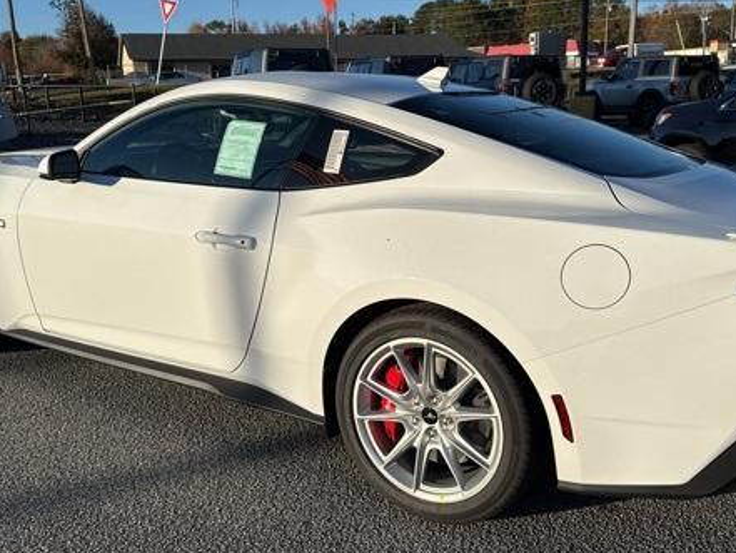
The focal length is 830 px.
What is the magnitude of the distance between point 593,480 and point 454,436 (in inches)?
18.6

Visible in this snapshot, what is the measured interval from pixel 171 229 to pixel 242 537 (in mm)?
1216

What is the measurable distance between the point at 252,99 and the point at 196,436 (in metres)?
1.41

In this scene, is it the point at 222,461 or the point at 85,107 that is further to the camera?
the point at 85,107

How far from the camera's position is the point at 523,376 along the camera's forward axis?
2.57 metres

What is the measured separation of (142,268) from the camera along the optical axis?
3362 mm

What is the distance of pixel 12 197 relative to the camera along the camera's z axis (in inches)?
153

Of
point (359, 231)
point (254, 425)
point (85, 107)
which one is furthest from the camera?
point (85, 107)

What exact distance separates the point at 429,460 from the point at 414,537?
27 cm

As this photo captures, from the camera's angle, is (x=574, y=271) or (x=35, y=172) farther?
(x=35, y=172)

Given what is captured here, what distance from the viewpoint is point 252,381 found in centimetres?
316

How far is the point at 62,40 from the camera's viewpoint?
71321 millimetres

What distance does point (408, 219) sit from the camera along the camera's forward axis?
273 cm

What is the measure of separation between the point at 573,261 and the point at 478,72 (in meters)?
19.4

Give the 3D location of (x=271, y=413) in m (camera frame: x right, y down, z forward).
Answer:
(-0.43, 0.61, 3.72)

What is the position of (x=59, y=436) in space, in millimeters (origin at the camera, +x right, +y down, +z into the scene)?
(-1287, 668, 3466)

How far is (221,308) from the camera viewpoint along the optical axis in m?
3.18

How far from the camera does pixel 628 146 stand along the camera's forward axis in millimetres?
3328

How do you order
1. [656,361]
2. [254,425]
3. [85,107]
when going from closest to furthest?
[656,361]
[254,425]
[85,107]

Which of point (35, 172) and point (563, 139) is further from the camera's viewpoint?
point (35, 172)

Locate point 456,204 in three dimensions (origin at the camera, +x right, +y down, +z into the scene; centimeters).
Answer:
(29, -23, 271)

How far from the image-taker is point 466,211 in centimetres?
266

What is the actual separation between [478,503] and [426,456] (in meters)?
0.25
